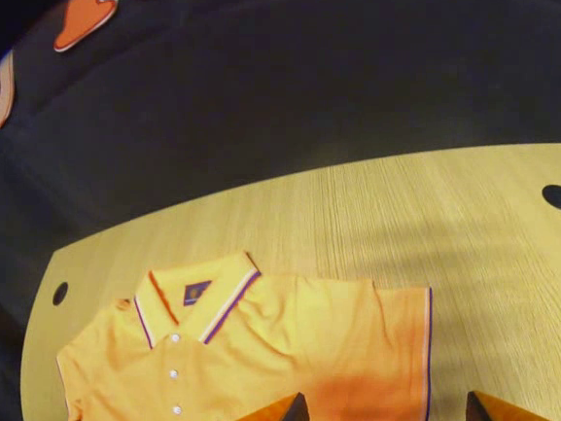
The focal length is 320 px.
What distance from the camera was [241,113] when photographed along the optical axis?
37.9 cm

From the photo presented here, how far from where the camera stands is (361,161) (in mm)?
432

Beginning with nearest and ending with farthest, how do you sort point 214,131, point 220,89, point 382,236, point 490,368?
point 490,368
point 382,236
point 220,89
point 214,131

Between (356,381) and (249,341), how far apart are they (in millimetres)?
110

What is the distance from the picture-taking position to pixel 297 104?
1.205 feet

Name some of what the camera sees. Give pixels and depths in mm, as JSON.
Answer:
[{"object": "wooden table", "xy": [535, 298], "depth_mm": 187}, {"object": "orange polo shirt", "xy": [262, 357], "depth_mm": 250}]

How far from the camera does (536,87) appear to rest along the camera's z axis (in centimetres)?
28.6

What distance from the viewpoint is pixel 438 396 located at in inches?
6.40

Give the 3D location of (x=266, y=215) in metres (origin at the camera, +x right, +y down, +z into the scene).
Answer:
(-0.018, 0.007, 0.399)

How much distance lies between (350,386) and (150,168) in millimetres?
422

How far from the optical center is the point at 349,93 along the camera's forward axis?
0.350 m

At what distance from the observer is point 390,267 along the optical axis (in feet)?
0.887

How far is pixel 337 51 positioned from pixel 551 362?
39.9 centimetres

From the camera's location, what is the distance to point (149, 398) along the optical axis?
240 millimetres

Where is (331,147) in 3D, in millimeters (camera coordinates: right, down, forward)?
(64, -99, 418)

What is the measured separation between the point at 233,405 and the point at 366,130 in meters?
0.386

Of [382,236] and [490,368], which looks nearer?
[490,368]

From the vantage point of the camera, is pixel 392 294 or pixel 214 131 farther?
pixel 214 131
